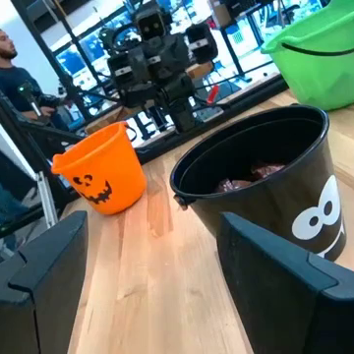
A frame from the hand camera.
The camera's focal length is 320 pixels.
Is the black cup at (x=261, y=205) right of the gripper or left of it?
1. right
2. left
1.

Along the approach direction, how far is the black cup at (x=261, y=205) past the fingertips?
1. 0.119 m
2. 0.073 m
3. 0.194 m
1.

